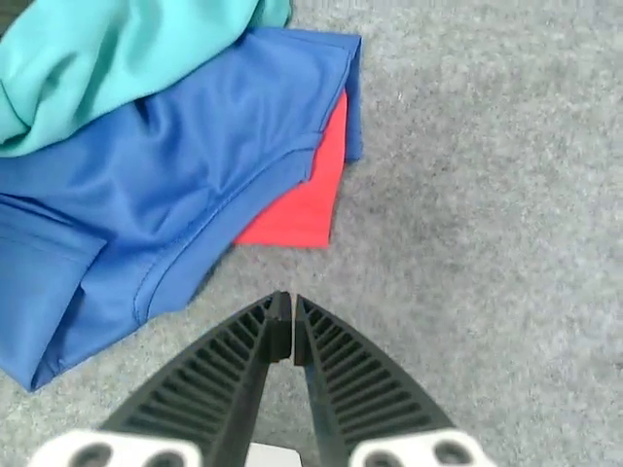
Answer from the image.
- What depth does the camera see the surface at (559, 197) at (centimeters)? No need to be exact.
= 28
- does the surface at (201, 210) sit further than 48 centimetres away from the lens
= No.
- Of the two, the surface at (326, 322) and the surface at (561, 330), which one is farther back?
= surface at (561, 330)
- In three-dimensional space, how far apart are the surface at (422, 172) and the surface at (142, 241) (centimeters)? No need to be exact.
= 17
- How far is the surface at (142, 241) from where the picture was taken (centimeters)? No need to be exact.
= 24
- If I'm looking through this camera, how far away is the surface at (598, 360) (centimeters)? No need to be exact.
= 27
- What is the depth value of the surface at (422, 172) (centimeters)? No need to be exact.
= 28
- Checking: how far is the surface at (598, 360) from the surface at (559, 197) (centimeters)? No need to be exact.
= 10
